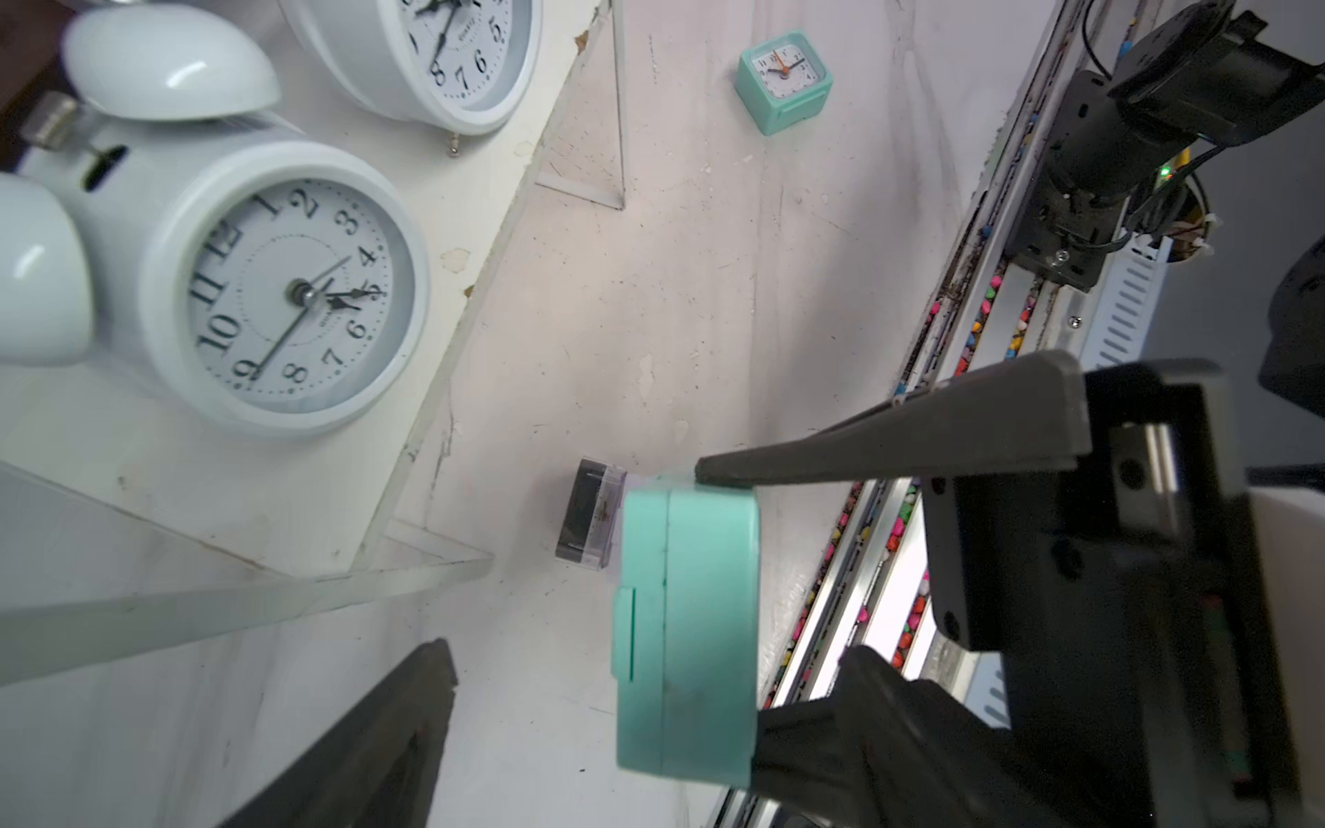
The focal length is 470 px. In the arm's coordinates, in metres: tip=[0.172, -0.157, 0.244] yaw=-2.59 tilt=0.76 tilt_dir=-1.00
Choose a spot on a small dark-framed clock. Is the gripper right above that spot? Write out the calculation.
Small dark-framed clock: pixel (591, 517)
Going straight down, the gripper lands at: (653, 666)
Error right in the picture ≈ -0.039 m
Error up in the picture ≈ 0.044 m
Picture right, in the arm's axes = (cos(yaw), sin(yaw)) = (cos(-2.59), sin(-2.59)) = (-0.852, -0.524)
Picture up, in the arm's axes = (-sin(yaw), cos(yaw)) = (0.524, -0.852)
Move = error right * picture right + error up * picture up = -0.039 * (-0.852, -0.524) + 0.044 * (0.524, -0.852) = (0.056, -0.017) m
New position = tip + move = (0.172, -0.157) + (0.056, -0.017) = (0.228, -0.174) m
Distance to move = sqrt(0.056^2 + (-0.017)^2) = 0.059 m
Lined up (within 0.02 m)? 0.059 >= 0.02, so no
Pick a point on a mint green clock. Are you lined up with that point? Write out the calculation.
Mint green clock: pixel (688, 630)
Going straight down, the gripper lands at: (653, 666)
Error right in the picture ≈ 0.008 m
Error up in the picture ≈ 0.007 m
Picture right, in the arm's axes = (cos(yaw), sin(yaw)) = (cos(-2.59), sin(-2.59)) = (-0.852, -0.524)
Picture up, in the arm's axes = (-sin(yaw), cos(yaw)) = (0.524, -0.852)
Move = error right * picture right + error up * picture up = 0.008 * (-0.852, -0.524) + 0.007 * (0.524, -0.852) = (-0.003, -0.010) m
New position = tip + move = (0.172, -0.157) + (-0.003, -0.010) = (0.169, -0.167) m
Distance to move = sqrt((-0.003)^2 + (-0.010)^2) = 0.010 m
Lined up (within 0.02 m)? 0.010 < 0.02, so yes
